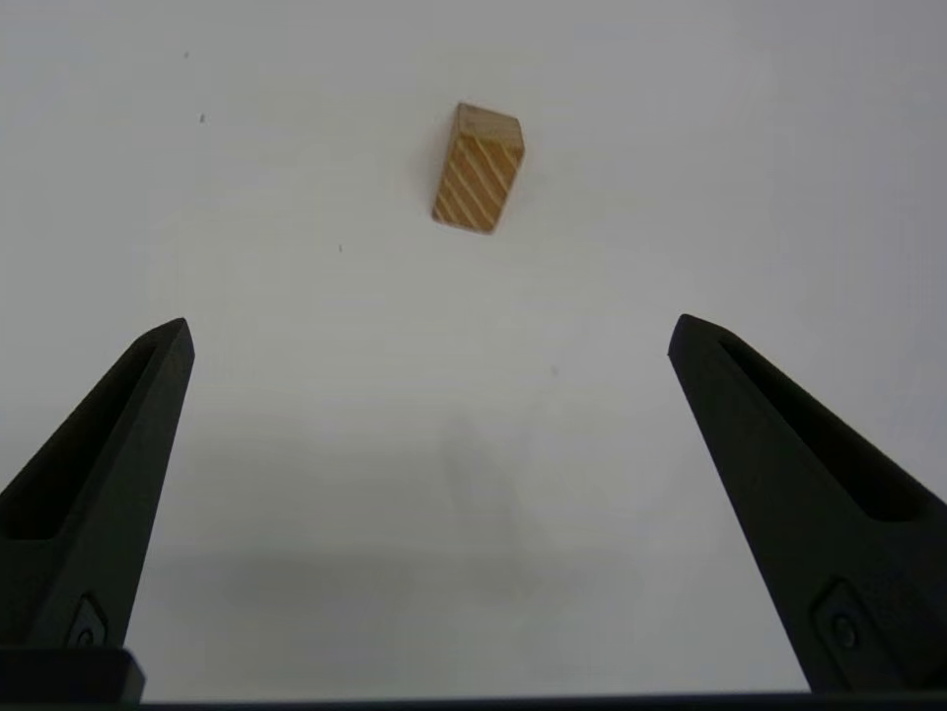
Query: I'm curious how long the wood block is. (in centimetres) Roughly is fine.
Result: It's about 4 centimeters long.
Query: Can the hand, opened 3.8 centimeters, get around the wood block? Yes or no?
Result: Yes.
